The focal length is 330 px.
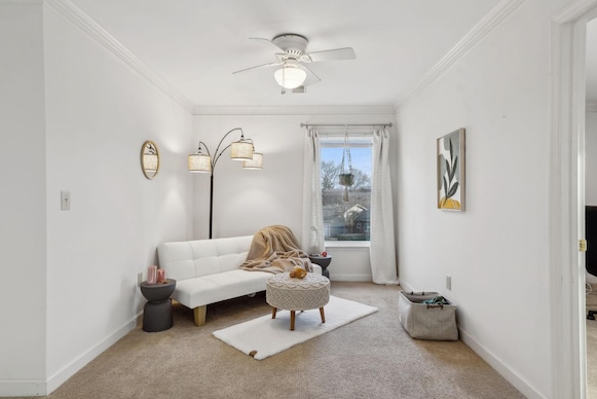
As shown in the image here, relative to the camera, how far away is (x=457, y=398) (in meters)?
2.04

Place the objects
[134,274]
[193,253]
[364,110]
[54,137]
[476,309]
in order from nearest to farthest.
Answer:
[54,137], [476,309], [134,274], [193,253], [364,110]

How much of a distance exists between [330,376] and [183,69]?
3132 millimetres

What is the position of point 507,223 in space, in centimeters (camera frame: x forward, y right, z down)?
(225, 141, 16)

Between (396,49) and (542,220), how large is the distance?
1.89 meters

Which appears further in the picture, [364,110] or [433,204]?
[364,110]

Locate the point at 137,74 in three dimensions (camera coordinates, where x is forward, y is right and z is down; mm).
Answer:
(3225, -1580, -1222)

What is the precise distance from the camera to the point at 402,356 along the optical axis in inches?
102

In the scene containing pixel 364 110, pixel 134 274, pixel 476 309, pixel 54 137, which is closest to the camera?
pixel 54 137

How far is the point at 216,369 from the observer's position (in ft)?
7.79

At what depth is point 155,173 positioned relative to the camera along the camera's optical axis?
3.59 m

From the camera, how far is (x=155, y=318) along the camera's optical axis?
3.03 m

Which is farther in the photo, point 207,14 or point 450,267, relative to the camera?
point 450,267

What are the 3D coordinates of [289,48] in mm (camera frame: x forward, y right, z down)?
(2759, -78, -1254)

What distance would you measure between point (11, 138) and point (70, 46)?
757 millimetres

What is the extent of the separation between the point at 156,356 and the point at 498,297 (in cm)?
259

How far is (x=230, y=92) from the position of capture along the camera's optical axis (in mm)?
4126

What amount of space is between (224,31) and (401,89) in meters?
2.40

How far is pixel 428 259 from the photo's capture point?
11.9ft

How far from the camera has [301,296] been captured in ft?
9.89

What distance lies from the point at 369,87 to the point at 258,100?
1.48 metres

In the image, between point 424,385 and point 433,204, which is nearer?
point 424,385

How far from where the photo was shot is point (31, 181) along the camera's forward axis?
2050 mm
